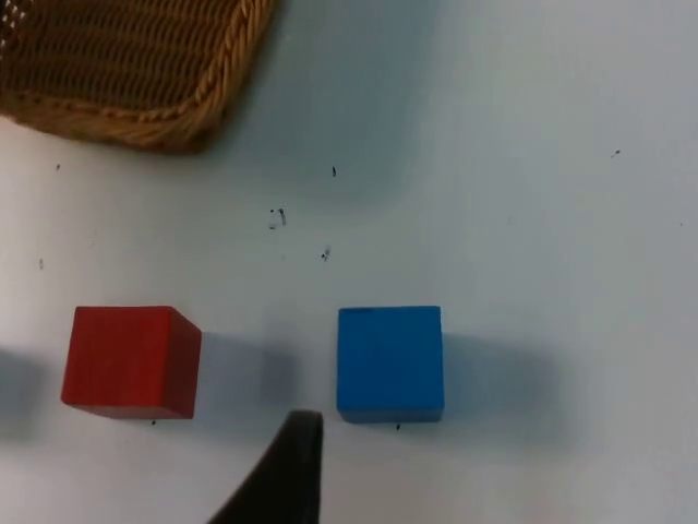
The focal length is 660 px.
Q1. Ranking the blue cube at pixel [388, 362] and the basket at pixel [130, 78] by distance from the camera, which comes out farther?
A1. The basket, it's more distant.

